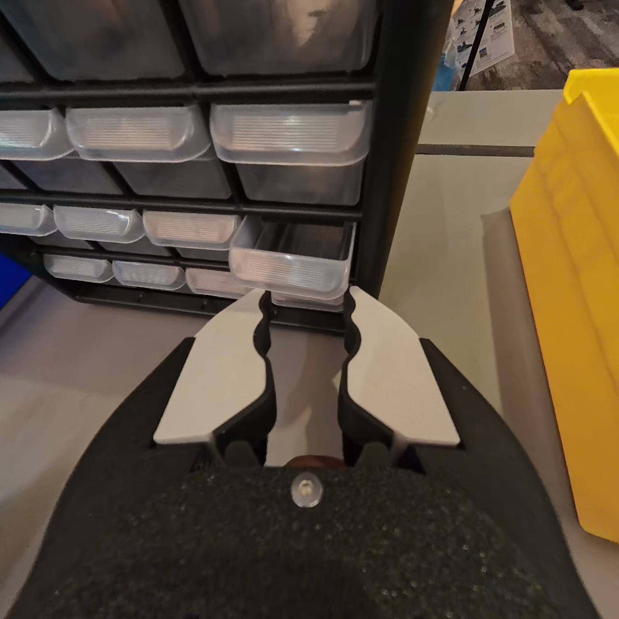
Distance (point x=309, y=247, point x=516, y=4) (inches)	178.3
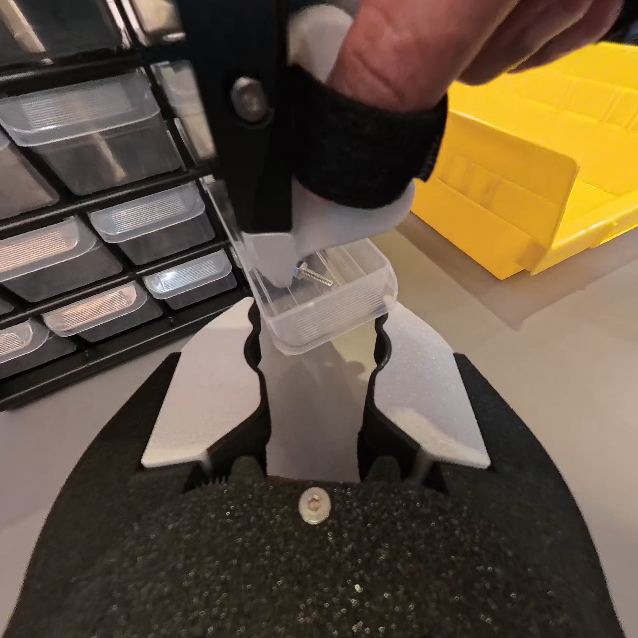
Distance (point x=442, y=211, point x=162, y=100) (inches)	8.8
